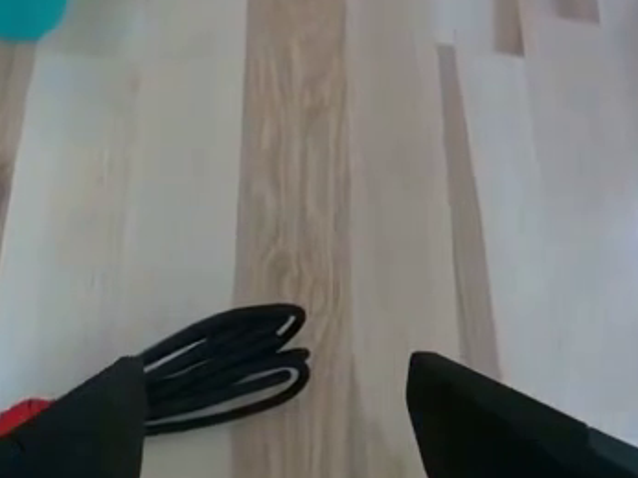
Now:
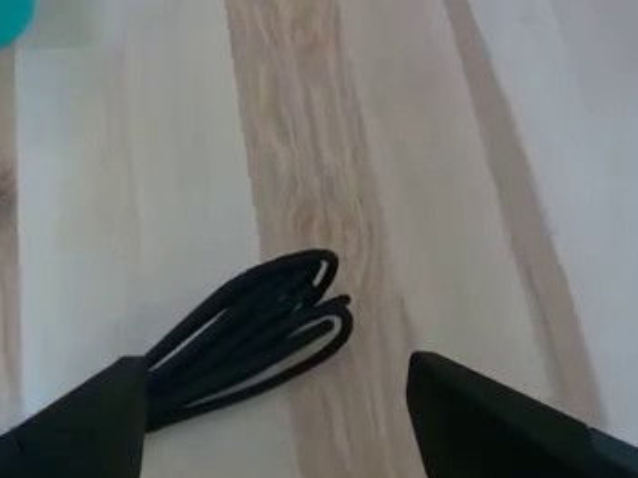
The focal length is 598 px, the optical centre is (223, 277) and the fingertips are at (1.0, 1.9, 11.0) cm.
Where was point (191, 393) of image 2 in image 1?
[153, 413]
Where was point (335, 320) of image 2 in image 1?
[293, 372]
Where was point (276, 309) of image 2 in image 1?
[244, 351]
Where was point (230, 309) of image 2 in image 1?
[205, 342]
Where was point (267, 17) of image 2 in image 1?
[281, 73]
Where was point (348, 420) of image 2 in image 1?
[284, 465]
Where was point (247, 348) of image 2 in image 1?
[211, 381]
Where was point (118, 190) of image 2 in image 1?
[110, 206]
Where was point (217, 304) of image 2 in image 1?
[196, 334]
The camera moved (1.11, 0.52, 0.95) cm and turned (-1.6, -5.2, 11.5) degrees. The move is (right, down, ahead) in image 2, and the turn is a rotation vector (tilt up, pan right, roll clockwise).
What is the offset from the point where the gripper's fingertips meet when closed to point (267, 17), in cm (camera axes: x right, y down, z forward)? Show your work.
Match in image 1: (281, 73)
Lens distortion: small
With the camera's turn undone = (281, 73) rotated by (1.6, 5.2, -11.5) degrees = (292, 39)
Parallax in x = 292 - 267 = 25 px
Pixels from centre = 292 - 223 = 69 px
Depth = (focal length × move right - pixels from centre × move ahead) / parallax = (598 × 1.11 - 69 × 0.95) / 25 = (663.78 - 65.55) / 25 = 598.23 / 25 = 23.9 cm
Right of the camera = (x - centre x) × depth / focal length = (267 - 223) × 23.9 / 598 = 1.8 cm
Down from the camera = (y - centre y) × depth / focal length = (17 - 277) × 23.9 / 598 = -10.4 cm
From the fingertips = (right, down, depth) - fingertips = (1.8, -10.4, 23.9) - (1.0, 1.9, 11.0) = (0.8, -12.3, 12.9) cm
Between the fingers? no
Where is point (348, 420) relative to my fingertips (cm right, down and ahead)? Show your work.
Match in image 1: (284, 465)
Lens distortion: small
With the camera's turn undone = (284, 465) rotated by (1.6, 5.2, -11.5) degrees = (374, 428)
Parallax in x = 374 - 348 = 26 px
Pixels from centre = 374 - 223 = 151 px
Depth = (focal length × move right - pixels from centre × move ahead) / parallax = (598 × 1.11 - 151 × 0.95) / 26 = (663.78 - 143.45) / 26 = 520.33 / 26 = 20.0 cm
Right of the camera = (x - centre x) × depth / focal length = (348 - 223) × 20.0 / 598 = 4.2 cm
Down from the camera = (y - centre y) × depth / focal length = (420 - 277) × 20.0 / 598 = 4.8 cm
From the fingertips = (right, down, depth) - fingertips = (4.2, 4.8, 20.0) - (1.0, 1.9, 11.0) = (3.2, 2.9, 9.0) cm
Between the fingers? no
